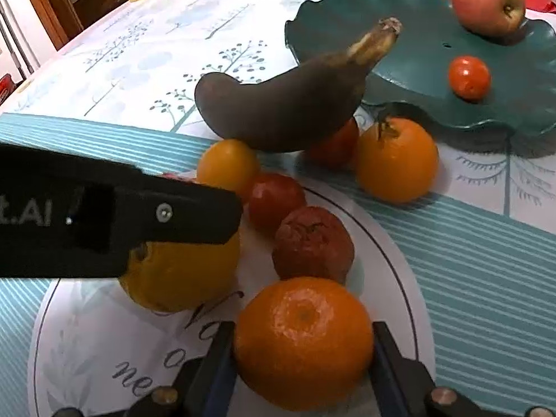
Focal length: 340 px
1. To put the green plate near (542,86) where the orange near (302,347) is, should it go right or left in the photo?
left
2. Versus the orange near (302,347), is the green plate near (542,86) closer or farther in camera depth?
farther
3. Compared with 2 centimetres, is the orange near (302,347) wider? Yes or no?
Yes.
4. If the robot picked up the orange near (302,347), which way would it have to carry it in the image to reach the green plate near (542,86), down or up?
up
